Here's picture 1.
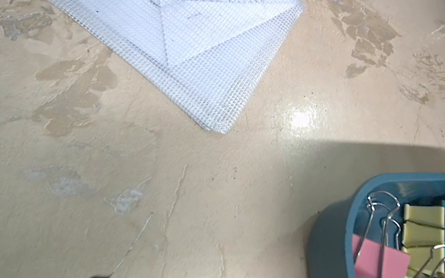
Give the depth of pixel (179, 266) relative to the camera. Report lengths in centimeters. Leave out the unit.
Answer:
21.1
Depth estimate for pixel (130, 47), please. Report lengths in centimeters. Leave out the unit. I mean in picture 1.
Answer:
24.0
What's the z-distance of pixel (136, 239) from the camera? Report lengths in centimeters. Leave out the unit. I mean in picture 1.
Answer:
20.9
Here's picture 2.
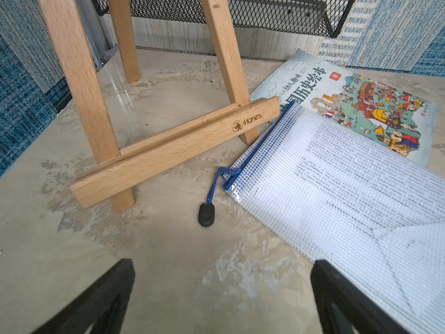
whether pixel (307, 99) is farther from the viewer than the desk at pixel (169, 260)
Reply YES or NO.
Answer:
YES
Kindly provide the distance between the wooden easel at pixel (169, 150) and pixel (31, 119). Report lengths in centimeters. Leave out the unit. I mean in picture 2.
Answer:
29.8
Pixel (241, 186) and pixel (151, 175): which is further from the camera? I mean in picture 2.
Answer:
pixel (241, 186)
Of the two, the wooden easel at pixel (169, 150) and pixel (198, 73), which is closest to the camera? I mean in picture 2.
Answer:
wooden easel at pixel (169, 150)
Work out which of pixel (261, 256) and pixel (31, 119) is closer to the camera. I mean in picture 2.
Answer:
pixel (261, 256)
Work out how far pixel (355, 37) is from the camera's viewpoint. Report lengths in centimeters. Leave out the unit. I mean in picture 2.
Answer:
32.8
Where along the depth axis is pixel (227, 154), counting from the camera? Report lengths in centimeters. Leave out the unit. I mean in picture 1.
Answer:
24.0
